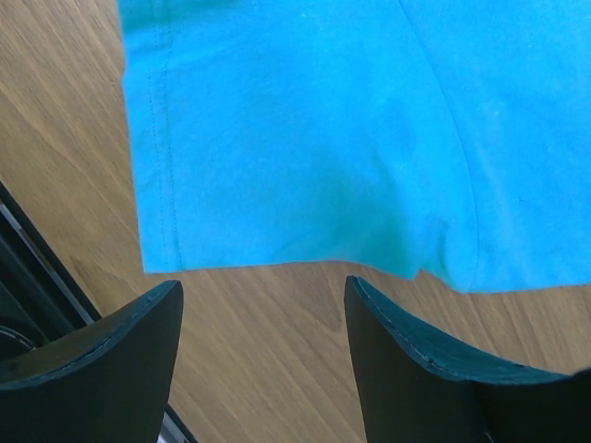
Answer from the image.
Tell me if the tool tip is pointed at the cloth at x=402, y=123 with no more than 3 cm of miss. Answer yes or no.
No
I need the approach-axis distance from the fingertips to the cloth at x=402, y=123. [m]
Approx. 0.077 m.
